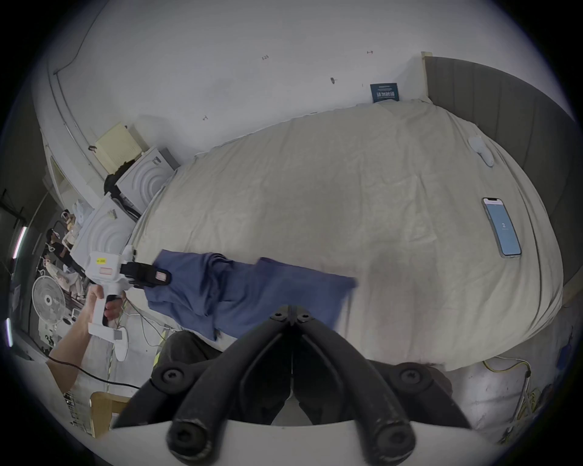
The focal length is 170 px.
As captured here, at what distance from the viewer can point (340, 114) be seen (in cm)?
71.2

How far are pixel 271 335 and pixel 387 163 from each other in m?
0.457

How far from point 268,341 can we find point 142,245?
3.005 ft

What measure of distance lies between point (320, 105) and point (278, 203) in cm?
90.3

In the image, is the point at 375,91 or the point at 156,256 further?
the point at 375,91

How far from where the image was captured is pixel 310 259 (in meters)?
0.308

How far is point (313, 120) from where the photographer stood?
75.5 cm

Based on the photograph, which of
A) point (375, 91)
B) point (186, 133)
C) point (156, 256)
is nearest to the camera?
point (156, 256)

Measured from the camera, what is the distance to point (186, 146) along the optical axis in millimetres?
1283

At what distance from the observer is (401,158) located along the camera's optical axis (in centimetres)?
36.7

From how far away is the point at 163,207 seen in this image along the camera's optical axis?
2.583ft

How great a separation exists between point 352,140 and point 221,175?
545 mm

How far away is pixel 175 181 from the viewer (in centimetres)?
99.8

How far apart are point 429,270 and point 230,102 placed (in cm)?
138.7

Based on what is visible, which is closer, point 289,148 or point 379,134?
point 379,134

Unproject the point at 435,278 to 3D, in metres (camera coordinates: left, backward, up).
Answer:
(-0.225, -0.202, -0.071)

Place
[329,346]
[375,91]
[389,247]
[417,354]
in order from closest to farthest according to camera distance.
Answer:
[329,346], [417,354], [389,247], [375,91]

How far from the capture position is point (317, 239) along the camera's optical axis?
327 millimetres

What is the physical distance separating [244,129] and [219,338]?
130.6 centimetres

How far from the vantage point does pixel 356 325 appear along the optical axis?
8.56 inches

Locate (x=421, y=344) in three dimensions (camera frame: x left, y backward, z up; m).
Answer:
(-0.182, -0.161, -0.156)

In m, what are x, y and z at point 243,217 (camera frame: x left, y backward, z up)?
(0.127, -0.445, 0.042)

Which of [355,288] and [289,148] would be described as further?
[289,148]
